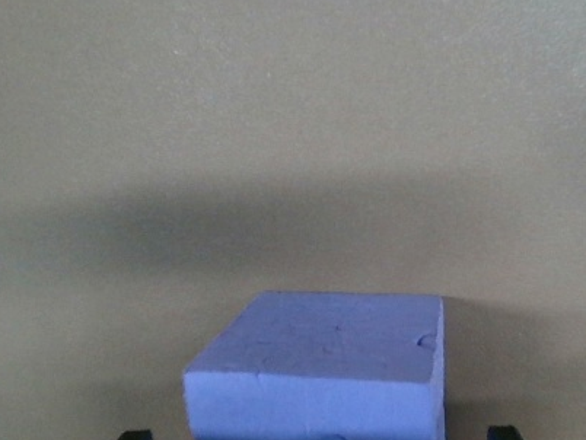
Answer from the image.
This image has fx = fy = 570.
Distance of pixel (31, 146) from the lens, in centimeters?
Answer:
20.5
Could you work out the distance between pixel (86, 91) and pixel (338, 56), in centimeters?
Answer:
8.6
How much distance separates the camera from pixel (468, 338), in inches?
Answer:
6.8
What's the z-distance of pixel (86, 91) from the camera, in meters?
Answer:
0.195
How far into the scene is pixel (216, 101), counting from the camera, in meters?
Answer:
0.182
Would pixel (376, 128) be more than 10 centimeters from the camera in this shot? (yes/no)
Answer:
Yes
